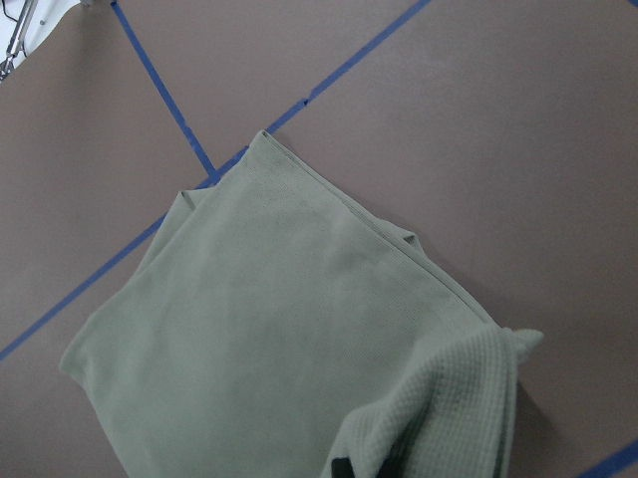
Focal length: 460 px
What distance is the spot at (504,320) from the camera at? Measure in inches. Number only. 13.9
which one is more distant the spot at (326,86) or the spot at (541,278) spot at (326,86)
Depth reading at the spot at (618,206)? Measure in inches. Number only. 13.5
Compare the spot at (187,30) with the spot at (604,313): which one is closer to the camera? spot at (604,313)
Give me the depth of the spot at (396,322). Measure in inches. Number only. 15.1
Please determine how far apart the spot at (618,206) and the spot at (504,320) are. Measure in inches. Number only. 4.7
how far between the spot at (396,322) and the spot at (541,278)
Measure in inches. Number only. 4.6
